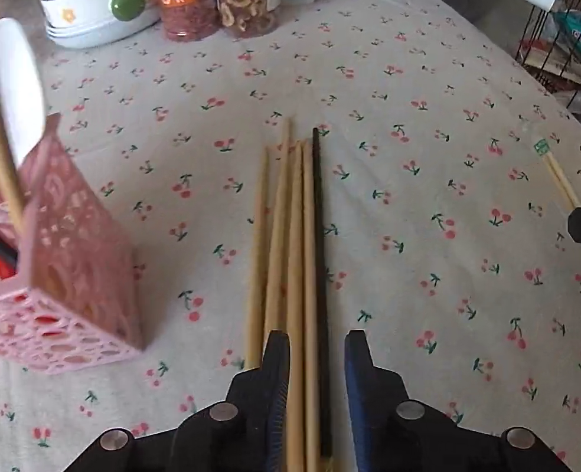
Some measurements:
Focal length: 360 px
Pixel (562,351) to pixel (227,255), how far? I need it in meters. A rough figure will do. 0.20 m
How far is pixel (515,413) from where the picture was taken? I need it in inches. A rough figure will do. 6 in
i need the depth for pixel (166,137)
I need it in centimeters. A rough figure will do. 24 cm
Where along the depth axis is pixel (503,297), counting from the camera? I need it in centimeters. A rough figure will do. 18 cm
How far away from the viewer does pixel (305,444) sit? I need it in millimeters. 142 mm
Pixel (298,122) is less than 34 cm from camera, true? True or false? true
